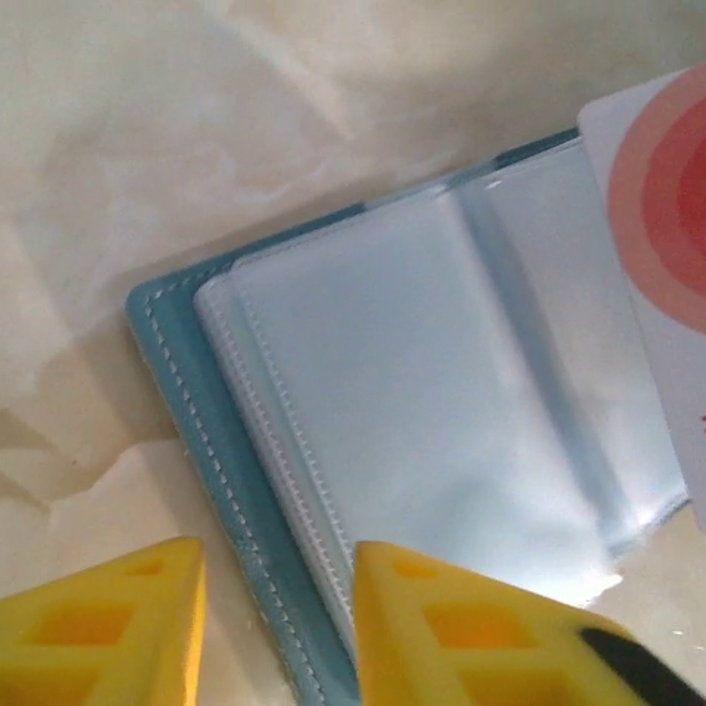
Prompt: In a selfie-style mirrored version of this photo, is the red-and-white card at pixel (681, 265) on the left side?
Response: yes

Prompt: Fill the blank with left or right so the sentence is incorrect for the camera view: 'The gripper is not to the ___ of the red-and-white card at pixel (681, 265).'
Response: left

